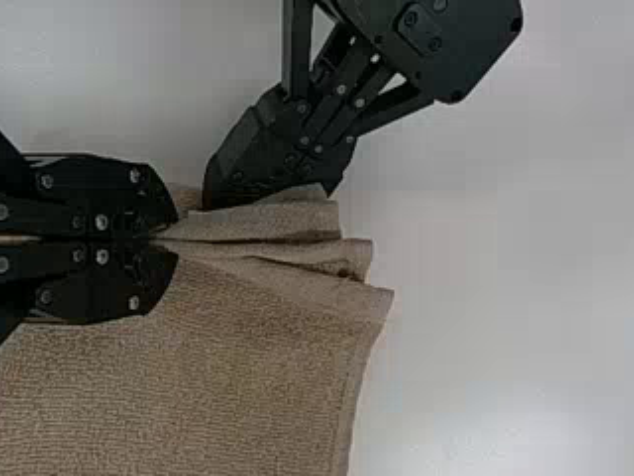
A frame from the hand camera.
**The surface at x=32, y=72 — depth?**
Approx. 227 mm

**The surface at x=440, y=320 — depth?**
Approx. 290 mm

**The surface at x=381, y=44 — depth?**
Approx. 175 mm

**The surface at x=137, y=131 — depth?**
Approx. 241 mm

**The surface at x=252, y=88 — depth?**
Approx. 256 mm

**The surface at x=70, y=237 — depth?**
Approx. 146 mm

